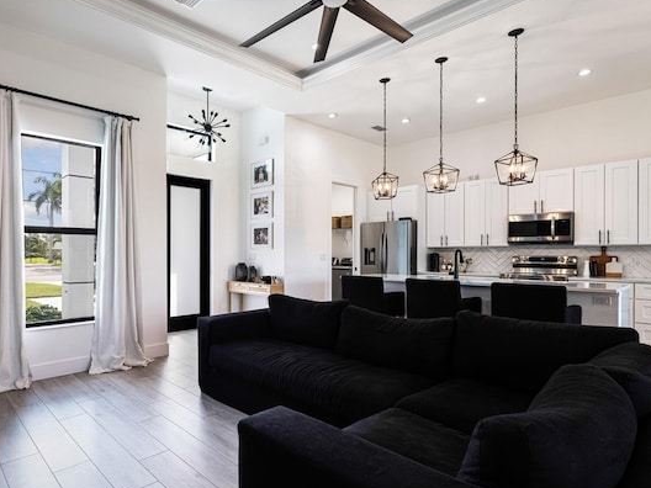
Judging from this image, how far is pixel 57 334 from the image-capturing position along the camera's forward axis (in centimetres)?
388

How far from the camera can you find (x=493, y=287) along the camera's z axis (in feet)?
10.7

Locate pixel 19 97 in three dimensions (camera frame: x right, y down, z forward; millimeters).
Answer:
(-2840, -1352, 3627)

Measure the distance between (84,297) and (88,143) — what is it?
165 centimetres

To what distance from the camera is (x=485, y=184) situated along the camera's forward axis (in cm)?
605

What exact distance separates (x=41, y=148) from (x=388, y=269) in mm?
4980

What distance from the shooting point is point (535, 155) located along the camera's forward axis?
5854 mm

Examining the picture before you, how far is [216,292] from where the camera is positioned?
6249 mm

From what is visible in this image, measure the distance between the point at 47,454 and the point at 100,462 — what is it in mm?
394

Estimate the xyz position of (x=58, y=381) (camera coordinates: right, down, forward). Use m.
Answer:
(-2.57, 1.33, 3.68)

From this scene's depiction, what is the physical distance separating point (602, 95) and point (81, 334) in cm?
703

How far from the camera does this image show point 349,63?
4.40 m

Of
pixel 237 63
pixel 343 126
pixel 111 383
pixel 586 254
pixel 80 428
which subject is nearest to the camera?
pixel 80 428

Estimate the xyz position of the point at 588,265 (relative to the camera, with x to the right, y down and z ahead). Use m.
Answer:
(3.63, 0.30, 5.19)

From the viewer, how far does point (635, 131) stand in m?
5.03

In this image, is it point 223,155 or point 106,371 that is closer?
point 106,371

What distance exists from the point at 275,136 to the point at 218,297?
2.75m

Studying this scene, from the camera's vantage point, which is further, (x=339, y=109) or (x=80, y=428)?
(x=339, y=109)

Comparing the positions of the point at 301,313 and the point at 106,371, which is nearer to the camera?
the point at 301,313

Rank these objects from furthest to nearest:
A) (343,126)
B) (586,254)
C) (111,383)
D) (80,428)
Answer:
1. (343,126)
2. (586,254)
3. (111,383)
4. (80,428)

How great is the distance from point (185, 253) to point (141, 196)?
1.87 meters

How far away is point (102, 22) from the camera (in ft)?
11.6

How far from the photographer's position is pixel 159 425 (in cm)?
269
